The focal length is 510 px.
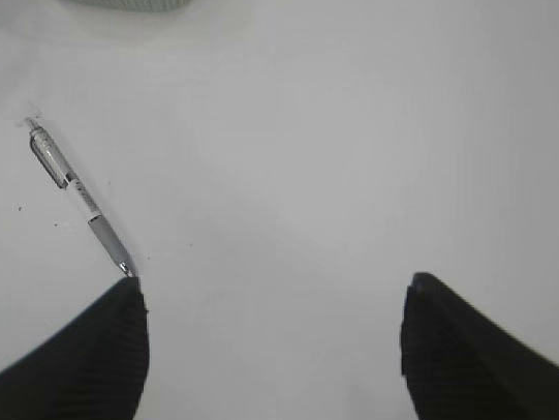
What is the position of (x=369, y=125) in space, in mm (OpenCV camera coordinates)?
(76, -71, 426)

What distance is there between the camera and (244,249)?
40.5 cm

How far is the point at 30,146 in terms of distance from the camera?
1.284ft

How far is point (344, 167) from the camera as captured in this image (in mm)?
420

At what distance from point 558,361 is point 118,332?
426mm

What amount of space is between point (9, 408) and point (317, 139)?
0.366 m

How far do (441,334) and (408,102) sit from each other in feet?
1.186

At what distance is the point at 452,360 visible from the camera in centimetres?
9.4

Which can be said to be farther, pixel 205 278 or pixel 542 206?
pixel 542 206

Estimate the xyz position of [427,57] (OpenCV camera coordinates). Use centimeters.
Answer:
(12.8, -13.3, 43.7)

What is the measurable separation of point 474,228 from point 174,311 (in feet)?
0.833

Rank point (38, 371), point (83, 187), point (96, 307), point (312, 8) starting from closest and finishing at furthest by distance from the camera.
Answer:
point (38, 371)
point (96, 307)
point (83, 187)
point (312, 8)

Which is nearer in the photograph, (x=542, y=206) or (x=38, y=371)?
(x=38, y=371)

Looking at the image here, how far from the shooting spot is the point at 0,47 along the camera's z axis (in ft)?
1.310

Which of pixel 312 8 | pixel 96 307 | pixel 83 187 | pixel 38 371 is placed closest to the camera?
pixel 38 371

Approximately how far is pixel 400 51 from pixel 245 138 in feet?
0.511

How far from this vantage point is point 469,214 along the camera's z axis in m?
0.427

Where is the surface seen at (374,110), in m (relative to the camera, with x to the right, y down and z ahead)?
(0.081, -0.085, 0.427)

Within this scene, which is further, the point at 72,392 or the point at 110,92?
the point at 110,92

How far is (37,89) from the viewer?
39.9cm

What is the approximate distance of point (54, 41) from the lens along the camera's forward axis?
0.404 m

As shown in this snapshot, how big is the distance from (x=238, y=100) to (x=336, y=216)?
125 mm

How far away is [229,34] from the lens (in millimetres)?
421
